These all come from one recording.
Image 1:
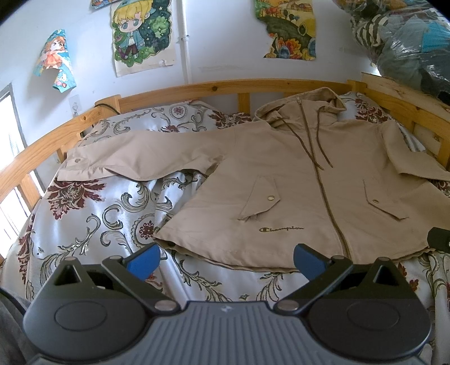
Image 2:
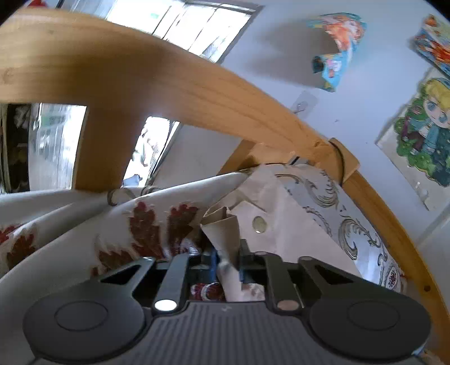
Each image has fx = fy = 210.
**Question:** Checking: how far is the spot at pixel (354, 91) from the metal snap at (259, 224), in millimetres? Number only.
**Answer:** 567

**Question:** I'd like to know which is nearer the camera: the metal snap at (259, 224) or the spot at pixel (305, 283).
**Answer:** spot at pixel (305, 283)

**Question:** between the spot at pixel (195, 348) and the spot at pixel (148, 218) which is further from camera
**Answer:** spot at pixel (148, 218)

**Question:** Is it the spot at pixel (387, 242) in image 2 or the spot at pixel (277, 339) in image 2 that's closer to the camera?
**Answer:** spot at pixel (277, 339) in image 2

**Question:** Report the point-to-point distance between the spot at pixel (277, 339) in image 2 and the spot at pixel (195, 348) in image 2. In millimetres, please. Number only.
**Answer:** 21

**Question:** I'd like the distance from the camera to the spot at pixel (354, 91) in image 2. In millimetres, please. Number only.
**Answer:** 475

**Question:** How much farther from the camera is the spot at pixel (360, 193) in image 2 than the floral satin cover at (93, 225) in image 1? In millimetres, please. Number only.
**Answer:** 143

